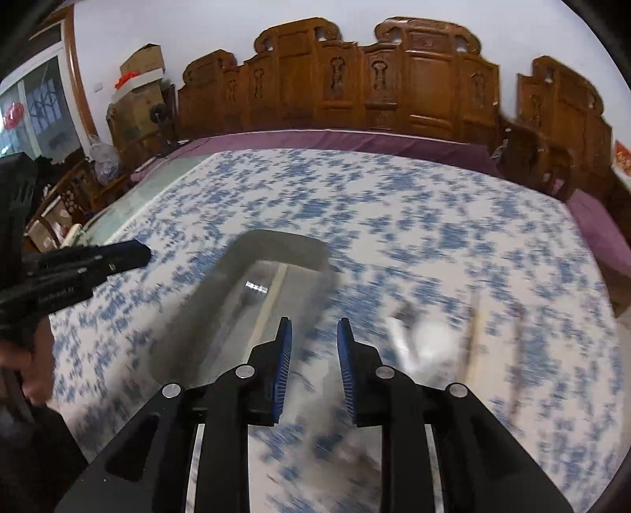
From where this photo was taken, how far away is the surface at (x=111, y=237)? 46.1 cm
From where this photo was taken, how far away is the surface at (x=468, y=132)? 82.5 cm
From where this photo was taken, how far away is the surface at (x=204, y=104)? 129.8 cm
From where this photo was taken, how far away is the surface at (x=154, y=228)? 44.1 cm
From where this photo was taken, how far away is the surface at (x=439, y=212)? 36.1 cm
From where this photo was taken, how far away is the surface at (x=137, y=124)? 119.6 cm
